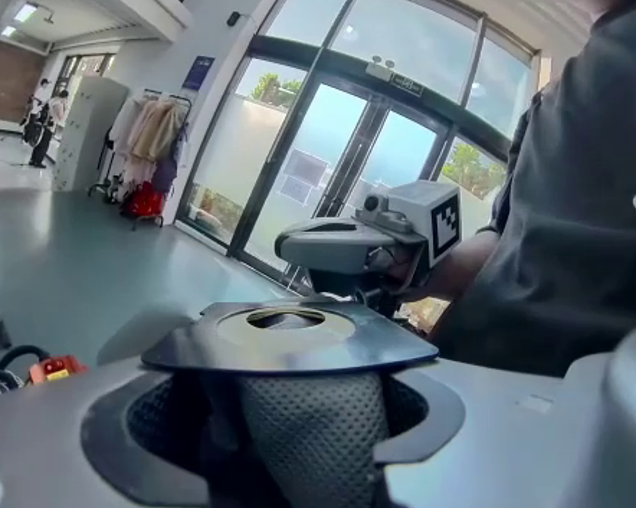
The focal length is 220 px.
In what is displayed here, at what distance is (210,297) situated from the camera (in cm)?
167.0

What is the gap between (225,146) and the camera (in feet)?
7.402

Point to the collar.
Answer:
(287, 338)

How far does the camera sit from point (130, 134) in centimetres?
151.7

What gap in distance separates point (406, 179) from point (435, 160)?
373 millimetres

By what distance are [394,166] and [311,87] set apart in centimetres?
126.3

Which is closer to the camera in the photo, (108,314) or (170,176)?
(108,314)

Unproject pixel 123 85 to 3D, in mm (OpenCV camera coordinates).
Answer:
(-2534, -2316, 1713)

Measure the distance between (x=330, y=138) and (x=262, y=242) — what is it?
4.525 ft

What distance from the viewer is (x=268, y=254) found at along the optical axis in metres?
2.466

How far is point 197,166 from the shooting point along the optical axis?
7.595ft

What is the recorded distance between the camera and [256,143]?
2234 millimetres

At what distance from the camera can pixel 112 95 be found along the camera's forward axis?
5.437 ft

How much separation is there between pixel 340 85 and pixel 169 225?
2637mm

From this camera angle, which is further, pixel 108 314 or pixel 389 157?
pixel 389 157

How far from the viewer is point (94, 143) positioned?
1727 millimetres

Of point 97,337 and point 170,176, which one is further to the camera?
point 170,176

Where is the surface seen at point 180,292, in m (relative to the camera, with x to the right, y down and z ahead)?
(-1.075, 0.324, 1.496)
